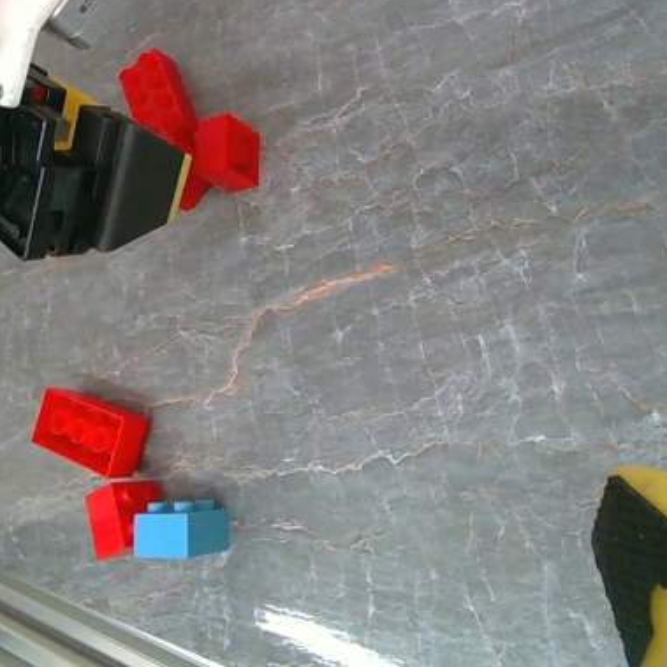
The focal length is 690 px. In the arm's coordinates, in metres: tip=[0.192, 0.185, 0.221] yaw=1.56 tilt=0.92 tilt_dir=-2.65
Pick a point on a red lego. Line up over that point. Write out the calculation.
Red lego: pixel (101, 437)
Going straight down, the gripper lands at: (579, 474)
Gap right in the picture ≈ -0.230 m
Gap up in the picture ≈ 0.018 m
Picture right, in the arm's axes = (cos(yaw), sin(yaw)) = (cos(1.56), sin(1.56)) = (0.011, 1.000)
Picture up, in the arm's axes = (-sin(yaw), cos(yaw)) = (-1.000, 0.011)
Move = gap right × picture right + gap up × picture up = -0.230 × (0.011, 1.000) + 0.018 × (-1.000, 0.011) = (-0.021, -0.230) m
Target = tip + move = (0.192, 0.185) + (-0.021, -0.230) = (0.171, -0.045) m
Length of the move = √((-0.021)² + (-0.230)²) = 0.231 m
Lined up already (within 0.02 m)? 0.231 ≥ 0.02, so no
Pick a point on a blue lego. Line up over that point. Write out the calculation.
Blue lego: pixel (176, 530)
Going straight down, the gripper lands at: (579, 474)
Gap right in the picture ≈ -0.168 m
Gap up in the picture ≈ -0.025 m
Picture right, in the arm's axes = (cos(yaw), sin(yaw)) = (cos(1.56), sin(1.56)) = (0.011, 1.000)
Picture up, in the arm's axes = (-sin(yaw), cos(yaw)) = (-1.000, 0.011)
Move = gap right × picture right + gap up × picture up = -0.168 × (0.011, 1.000) + (-0.025) × (-1.000, 0.011) = (0.023, -0.168) m
Target = tip + move = (0.192, 0.185) + (0.023, -0.168) = (0.215, 0.017) m
Length of the move = √(0.023² + (-0.168)²) = 0.170 m
Lined up already (within 0.02 m)? 0.170 ≥ 0.02, so no
